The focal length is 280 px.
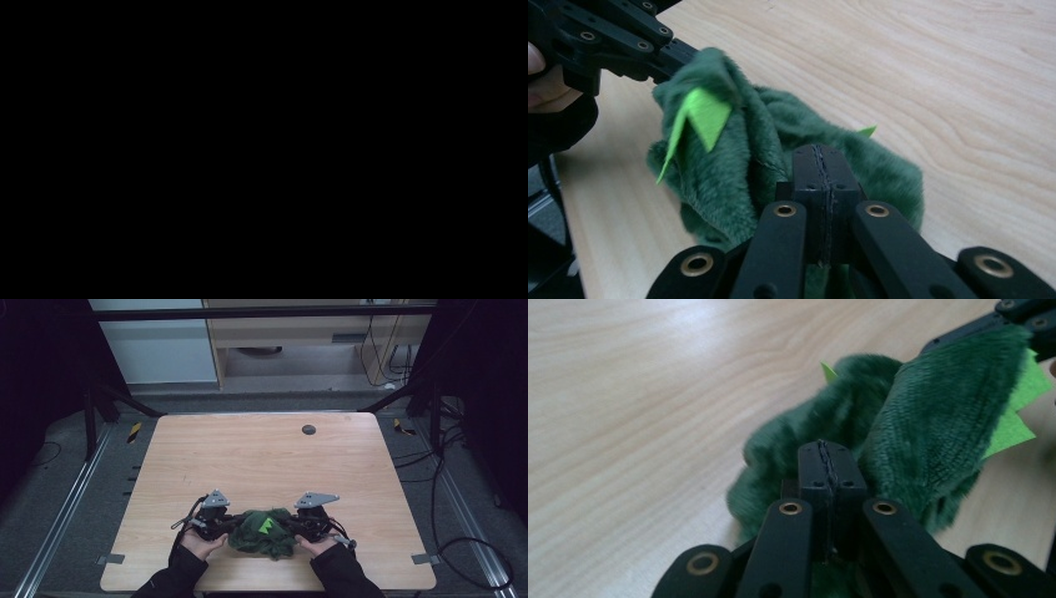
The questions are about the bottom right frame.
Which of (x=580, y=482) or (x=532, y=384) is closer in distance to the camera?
(x=580, y=482)

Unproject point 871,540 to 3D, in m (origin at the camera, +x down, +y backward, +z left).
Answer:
(0.022, -0.065, -0.019)

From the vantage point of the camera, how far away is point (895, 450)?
92mm

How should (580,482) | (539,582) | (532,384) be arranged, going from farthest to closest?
(532,384) → (580,482) → (539,582)

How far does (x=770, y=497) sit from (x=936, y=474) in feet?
0.191

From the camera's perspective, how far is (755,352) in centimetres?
22.7

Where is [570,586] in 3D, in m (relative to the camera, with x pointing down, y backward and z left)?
(0.064, -0.127, 0.103)

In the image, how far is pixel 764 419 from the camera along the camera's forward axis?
196mm

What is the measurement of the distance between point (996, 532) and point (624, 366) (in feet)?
0.936

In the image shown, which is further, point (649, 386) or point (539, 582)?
point (649, 386)

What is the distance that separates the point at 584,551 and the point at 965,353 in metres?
0.188

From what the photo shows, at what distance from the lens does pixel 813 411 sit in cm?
12.4

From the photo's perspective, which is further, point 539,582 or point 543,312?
point 543,312

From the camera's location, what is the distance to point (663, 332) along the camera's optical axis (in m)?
0.217

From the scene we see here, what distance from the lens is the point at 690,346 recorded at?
0.216 metres

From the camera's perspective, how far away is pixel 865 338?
0.881 ft

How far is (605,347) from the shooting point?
19.8 cm

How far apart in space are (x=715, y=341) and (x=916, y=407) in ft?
0.599

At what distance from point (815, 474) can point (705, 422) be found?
124 millimetres

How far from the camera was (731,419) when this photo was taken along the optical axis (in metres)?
0.190

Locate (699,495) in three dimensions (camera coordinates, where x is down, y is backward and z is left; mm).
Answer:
(27, -160, 54)

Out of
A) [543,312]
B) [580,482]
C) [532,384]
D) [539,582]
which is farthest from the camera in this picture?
[543,312]

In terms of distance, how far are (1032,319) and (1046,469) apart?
0.176m
